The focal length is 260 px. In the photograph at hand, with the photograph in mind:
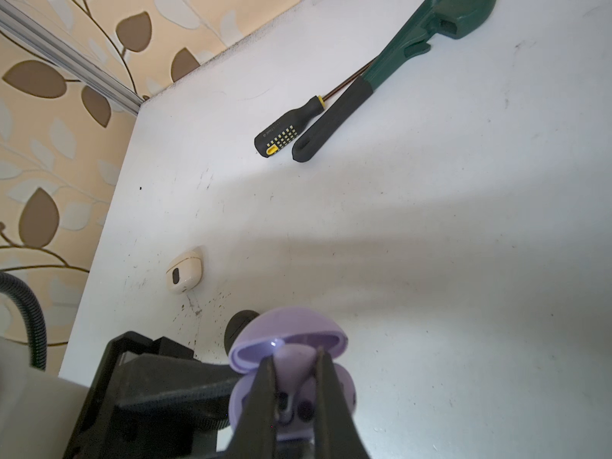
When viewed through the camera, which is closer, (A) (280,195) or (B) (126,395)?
(B) (126,395)

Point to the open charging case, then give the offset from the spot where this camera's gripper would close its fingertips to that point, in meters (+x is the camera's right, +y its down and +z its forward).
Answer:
(287, 330), offset (-0.002, -0.011, 0.005)

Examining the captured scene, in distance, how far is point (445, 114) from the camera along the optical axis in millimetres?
233

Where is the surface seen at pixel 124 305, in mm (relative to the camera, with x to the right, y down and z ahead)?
(-288, 112, 398)

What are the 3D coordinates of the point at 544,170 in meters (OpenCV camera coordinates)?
(0.167, -0.039, 0.188)

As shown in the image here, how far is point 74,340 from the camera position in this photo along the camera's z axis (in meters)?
0.446

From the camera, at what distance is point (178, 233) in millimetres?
382

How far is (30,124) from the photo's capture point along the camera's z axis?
1.578 feet

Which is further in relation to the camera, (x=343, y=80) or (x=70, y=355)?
(x=70, y=355)

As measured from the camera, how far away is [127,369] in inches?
4.72

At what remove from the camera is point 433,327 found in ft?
0.636

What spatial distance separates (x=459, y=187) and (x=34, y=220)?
27.72 inches

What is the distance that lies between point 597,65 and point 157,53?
664 mm

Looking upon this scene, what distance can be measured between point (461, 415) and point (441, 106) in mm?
227

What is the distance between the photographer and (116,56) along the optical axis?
0.535 m

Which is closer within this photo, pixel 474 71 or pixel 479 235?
pixel 479 235

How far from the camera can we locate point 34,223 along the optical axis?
0.478 m

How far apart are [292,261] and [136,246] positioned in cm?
32.3
